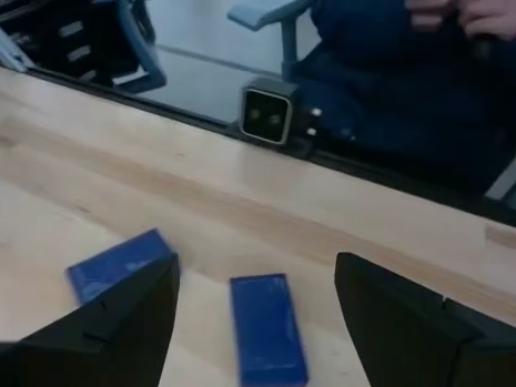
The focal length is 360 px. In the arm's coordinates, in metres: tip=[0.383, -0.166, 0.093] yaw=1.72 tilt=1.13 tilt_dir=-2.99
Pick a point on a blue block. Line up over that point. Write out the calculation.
Blue block: pixel (272, 360)
Spot straight below the gripper: (250, 374)
Offset right in the image ≈ 0.011 m
Offset up in the image ≈ 0.007 m
Image right, in the arm's axes = (cos(yaw), sin(yaw)) = (cos(1.72), sin(1.72)) = (-0.149, 0.989)
Image up, in the arm's axes = (-sin(yaw), cos(yaw)) = (-0.989, -0.149)
Move = offset right × image right + offset up × image up = 0.011 × (-0.149, 0.989) + 0.007 × (-0.989, -0.149) = (-0.009, 0.010) m
Goal = tip + move = (0.383, -0.166) + (-0.009, 0.010) = (0.374, -0.156) m
Length of the move = √((-0.009)² + 0.010²) = 0.013 m
Lined up to begin with (within 0.02 m)? 0.013 < 0.02, so yes
